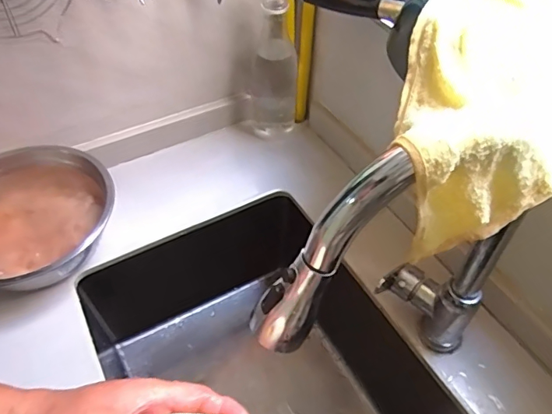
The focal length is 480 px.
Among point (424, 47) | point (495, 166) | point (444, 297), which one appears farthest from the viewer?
point (444, 297)

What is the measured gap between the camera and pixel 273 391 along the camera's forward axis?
0.786 metres

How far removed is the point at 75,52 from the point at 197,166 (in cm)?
26.6

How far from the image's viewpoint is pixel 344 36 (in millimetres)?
793

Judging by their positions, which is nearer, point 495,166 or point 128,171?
point 495,166

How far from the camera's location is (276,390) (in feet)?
2.579

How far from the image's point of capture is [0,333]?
1.953ft

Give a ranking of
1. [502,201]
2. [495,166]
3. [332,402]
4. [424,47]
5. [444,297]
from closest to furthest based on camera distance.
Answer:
[495,166] < [502,201] < [424,47] < [444,297] < [332,402]

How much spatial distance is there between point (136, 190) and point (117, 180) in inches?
1.57

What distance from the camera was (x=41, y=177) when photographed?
0.696 meters

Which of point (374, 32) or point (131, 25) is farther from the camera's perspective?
point (374, 32)

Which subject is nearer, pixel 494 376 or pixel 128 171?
pixel 494 376

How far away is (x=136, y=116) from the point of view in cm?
77.8

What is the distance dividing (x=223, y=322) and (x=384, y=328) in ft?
1.079

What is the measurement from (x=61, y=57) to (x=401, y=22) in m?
0.419

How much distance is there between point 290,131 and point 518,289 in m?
0.452

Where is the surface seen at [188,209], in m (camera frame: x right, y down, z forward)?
(-0.138, 0.004, 0.740)

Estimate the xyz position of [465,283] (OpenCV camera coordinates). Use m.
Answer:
(0.198, 0.080, 0.502)

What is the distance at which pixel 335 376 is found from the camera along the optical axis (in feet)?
2.597

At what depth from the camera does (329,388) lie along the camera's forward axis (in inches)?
30.73

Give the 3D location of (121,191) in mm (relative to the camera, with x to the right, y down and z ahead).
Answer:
(-240, -25, 736)

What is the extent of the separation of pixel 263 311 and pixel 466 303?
263 millimetres

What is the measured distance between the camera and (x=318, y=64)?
835mm
